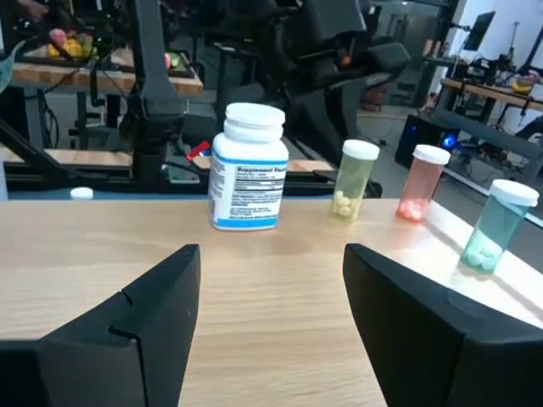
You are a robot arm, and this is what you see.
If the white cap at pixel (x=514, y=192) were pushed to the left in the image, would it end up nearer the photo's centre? Yes.
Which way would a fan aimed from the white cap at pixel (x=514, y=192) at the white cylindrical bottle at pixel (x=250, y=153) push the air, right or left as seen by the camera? Left.
